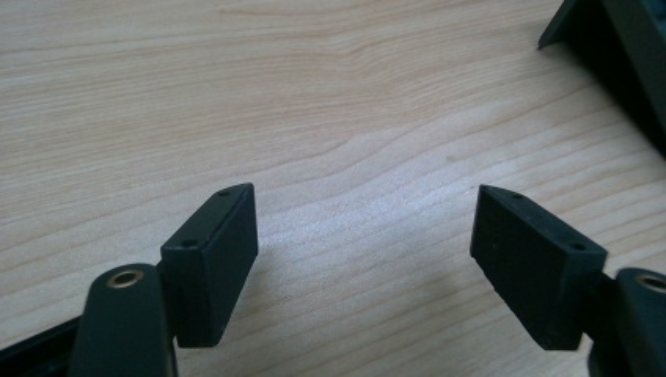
A string stretched from the spot at pixel 107,167 to the spot at pixel 292,245 would measure 3.0 in.
The z-distance from the camera to the spot at pixel 206,69 is 6.1 in.
From the lens, the spot at pixel 649,278 is about 2.4 in away.
The estimated depth of the spot at pixel 321,46 from the camera is 6.6 in.
The spot at pixel 591,145 lies at roughly 5.9 in from the camera.
The range from the camera to the spot at pixel 107,167 is 5.0 in.
Straight-line distance, the spot at pixel 649,278 to the spot at pixel 19,285: 6.4 in.
